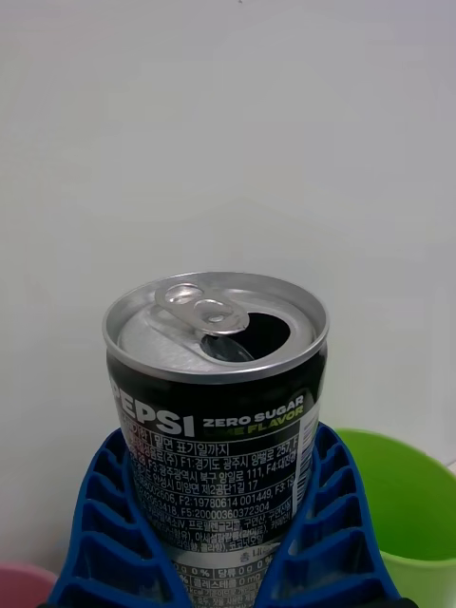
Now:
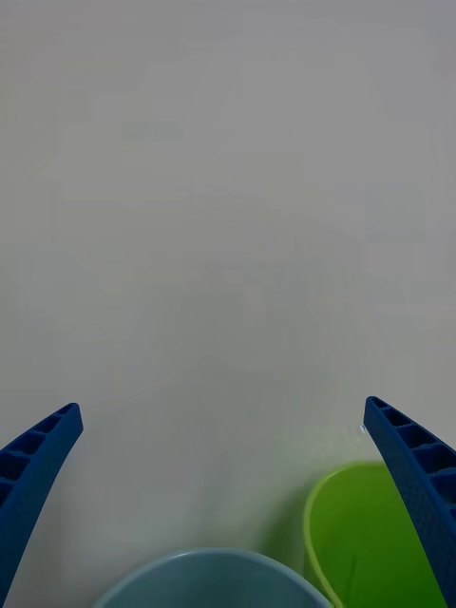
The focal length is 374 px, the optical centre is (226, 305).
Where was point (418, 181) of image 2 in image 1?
[387, 213]
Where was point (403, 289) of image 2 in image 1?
[374, 294]
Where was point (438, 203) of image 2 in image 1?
[402, 230]
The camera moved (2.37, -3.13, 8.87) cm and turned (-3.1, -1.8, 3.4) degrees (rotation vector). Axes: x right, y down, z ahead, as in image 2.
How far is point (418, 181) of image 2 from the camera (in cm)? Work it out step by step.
Same point in image 1: (387, 213)
Lens distortion: small
With the camera's turn undone = (387, 213) rotated by (3.1, 1.8, -3.4) degrees = (397, 180)
Disparity in x = 397 - 418 = -21 px
Pixels from centre = 397 - 226 = 171 px
Depth = (focal length * move right - pixels from centre * move ahead) / disparity = (374 * 2.37 - 171 * 8.87) / (-21) = (886.38 - 1516.77) / (-21) = -630.39 / (-21) = 30.0 cm
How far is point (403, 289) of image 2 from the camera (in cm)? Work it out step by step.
Same point in image 1: (374, 294)
Lens distortion: small
With the camera's turn undone = (374, 294) rotated by (3.1, 1.8, -3.4) degrees = (387, 264)
Disparity in y = 264 - 289 = -25 px
Pixels from centre = 264 - 305 = -41 px
Depth = (focal length * move down - pixels from centre * move ahead) / disparity = (374 * (-3.13) - (-41) * 8.87) / (-25) = (-1170.62 - (-363.67)) / (-25) = -806.95 / (-25) = 32.3 cm
